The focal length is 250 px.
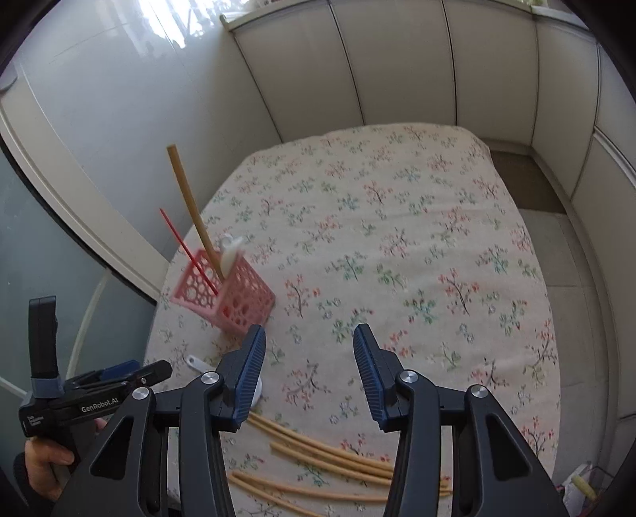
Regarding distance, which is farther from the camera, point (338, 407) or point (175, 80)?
point (175, 80)

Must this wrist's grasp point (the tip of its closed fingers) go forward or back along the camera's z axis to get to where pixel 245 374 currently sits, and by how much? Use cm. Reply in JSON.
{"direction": "back", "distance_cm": 4.7}

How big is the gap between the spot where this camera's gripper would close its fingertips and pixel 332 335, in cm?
15.3

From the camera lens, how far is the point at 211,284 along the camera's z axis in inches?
10.79

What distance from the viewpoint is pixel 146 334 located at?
1.230 feet

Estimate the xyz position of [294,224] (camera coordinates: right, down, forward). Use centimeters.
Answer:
(-2.7, -7.4, 40.1)

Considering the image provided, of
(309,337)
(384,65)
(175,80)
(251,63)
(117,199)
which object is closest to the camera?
(309,337)

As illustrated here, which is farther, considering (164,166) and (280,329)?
(164,166)

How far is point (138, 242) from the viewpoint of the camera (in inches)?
13.86

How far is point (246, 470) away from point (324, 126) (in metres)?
1.141

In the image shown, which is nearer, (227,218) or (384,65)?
(227,218)

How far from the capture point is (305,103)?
85.8 cm

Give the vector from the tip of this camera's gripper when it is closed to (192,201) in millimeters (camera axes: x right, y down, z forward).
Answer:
(-108, -97, 67)

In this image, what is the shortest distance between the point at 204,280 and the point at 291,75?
0.922 m

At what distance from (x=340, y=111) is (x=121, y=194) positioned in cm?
86.4

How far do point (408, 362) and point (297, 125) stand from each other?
1.056m

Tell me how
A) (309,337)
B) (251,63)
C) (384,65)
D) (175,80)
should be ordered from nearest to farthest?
(309,337)
(175,80)
(384,65)
(251,63)

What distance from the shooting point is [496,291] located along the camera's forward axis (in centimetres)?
23.3

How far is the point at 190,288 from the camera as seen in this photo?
26.7 centimetres

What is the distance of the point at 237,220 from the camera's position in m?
0.456

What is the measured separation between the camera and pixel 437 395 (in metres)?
0.064

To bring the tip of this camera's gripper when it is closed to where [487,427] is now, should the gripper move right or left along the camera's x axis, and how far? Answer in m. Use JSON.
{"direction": "right", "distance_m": 0.052}

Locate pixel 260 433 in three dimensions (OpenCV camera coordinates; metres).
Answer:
(-0.058, 0.189, 0.229)

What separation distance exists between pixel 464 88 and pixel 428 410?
1.068 m

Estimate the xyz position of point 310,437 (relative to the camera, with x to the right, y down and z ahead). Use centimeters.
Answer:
(0.0, 18.0, 21.6)

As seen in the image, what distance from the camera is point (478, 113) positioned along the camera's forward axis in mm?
662

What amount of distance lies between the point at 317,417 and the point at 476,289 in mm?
235
